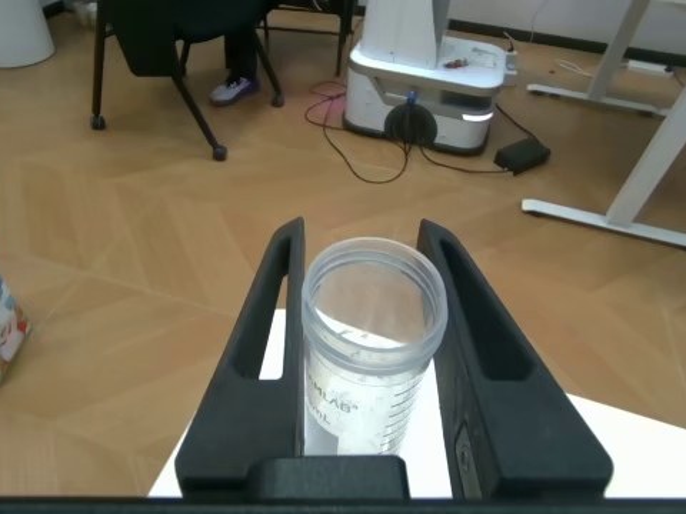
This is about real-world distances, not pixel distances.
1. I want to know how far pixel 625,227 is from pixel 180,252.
Between pixel 625,227 and pixel 180,252, the distance is 1.41 m.
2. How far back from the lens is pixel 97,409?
The estimated depth of pixel 97,409 from the camera is 0.99 m.
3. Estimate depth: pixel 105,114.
Measured from the camera, pixel 105,114 is 1.84 m away.
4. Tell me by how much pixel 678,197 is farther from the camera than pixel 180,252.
The distance from the camera to pixel 678,197 exceeds that to pixel 180,252 by 0.39 m.
